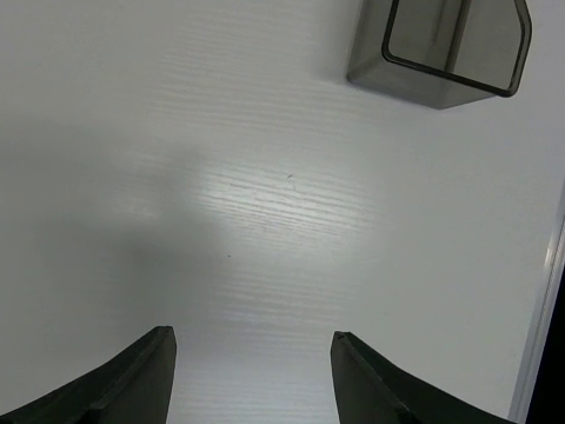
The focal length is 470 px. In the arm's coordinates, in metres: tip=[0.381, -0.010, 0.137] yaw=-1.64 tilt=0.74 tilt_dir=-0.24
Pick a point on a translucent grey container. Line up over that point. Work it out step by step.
Translucent grey container: pixel (441, 47)
Where the gripper would land: (214, 277)
Offset right in the image ≈ 0.150 m
Offset up in the image ≈ 0.148 m
Image right, in the arm's axes = (cos(yaw), sin(yaw)) = (cos(-1.64), sin(-1.64)) = (-0.069, -0.998)
Image up, in the arm's axes = (-sin(yaw), cos(yaw)) = (0.998, -0.069)
Move = offset right × image right + offset up × image up = 0.150 × (-0.069, -0.998) + 0.148 × (0.998, -0.069) = (0.137, -0.160) m
Goal = tip + move = (0.381, -0.010) + (0.137, -0.160) = (0.518, -0.170) m
Distance to move = √(0.137² + (-0.160)²) = 0.211 m
Lined up already (within 0.02 m)? 0.211 ≥ 0.02, so no
